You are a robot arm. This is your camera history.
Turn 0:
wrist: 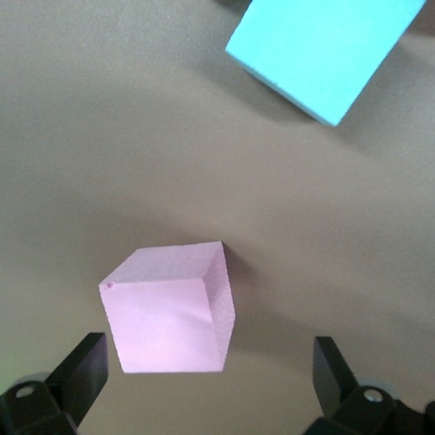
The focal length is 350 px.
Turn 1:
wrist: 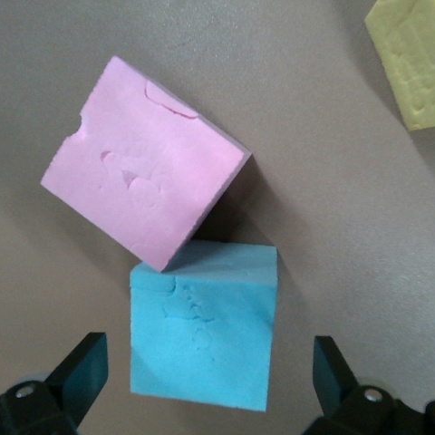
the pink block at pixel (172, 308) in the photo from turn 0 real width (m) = 0.081
